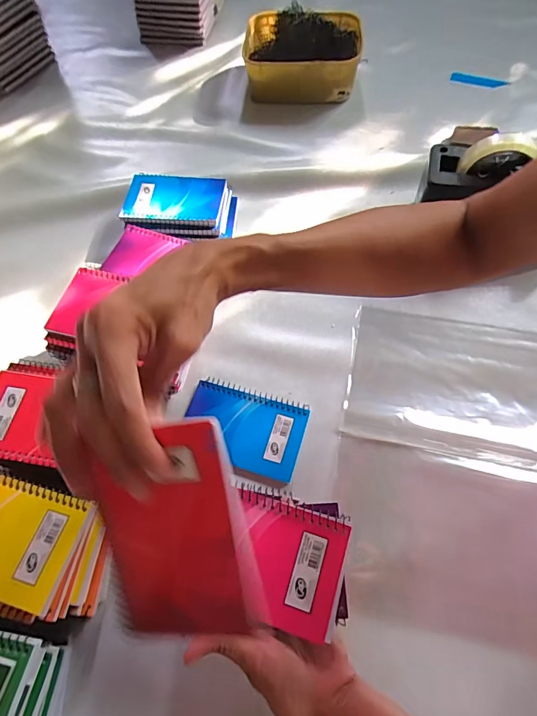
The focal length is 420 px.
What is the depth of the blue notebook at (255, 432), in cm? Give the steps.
Endpoints: (185, 413), (300, 447)
True span: about 13.0 cm
Apparent span = sqrt((300 - 185)^2 + (447 - 413)^2) = 120 px
Depth = focal length * true span / apparent span = 420 * 13.0 / 120 = 45.5 cm
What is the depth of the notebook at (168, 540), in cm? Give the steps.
Endpoints: (157, 424), (210, 634)
True span: about 11.5 cm
Apparent span = sqrt((210 - 157)^2 + (634 - 424)^2) = 217 px
Depth = focal length * true span / apparent span = 420 * 11.5 / 217 = 22.3 cm
